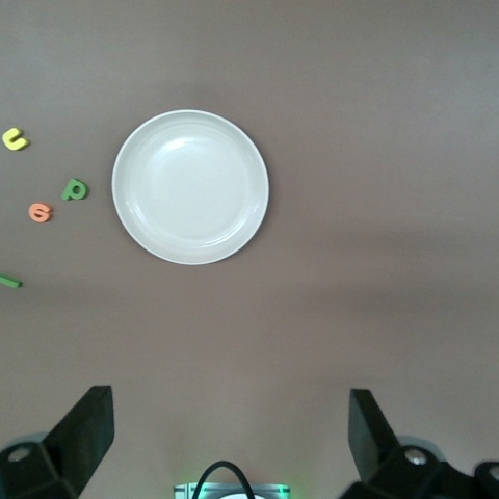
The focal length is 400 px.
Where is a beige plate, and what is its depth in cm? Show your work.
Location: (190, 187)
Edge pixels: (111, 187), (268, 187)
Span in the image = 268 - 111 = 157 px
Real span ≈ 20.0 cm
Depth = focal length × real span / span in the image = 400 × 20.0 / 157 = 51.0 cm
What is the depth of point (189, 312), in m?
0.59
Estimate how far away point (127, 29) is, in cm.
48.4
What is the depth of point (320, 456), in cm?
66.5
